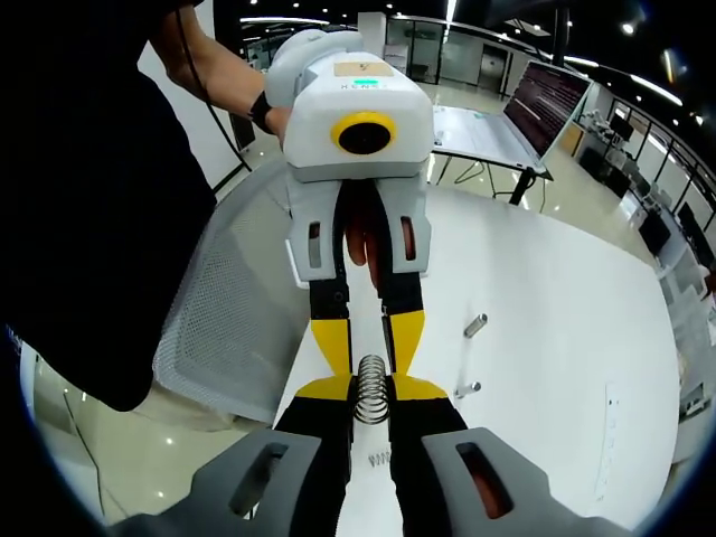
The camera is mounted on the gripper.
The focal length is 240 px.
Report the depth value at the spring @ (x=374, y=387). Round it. 4 in.
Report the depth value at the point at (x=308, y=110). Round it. 3 in.
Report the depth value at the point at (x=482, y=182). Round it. 74 in.
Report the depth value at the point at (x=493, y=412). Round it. 10 in.
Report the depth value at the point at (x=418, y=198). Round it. 5 in.
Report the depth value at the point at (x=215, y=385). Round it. 8 in.
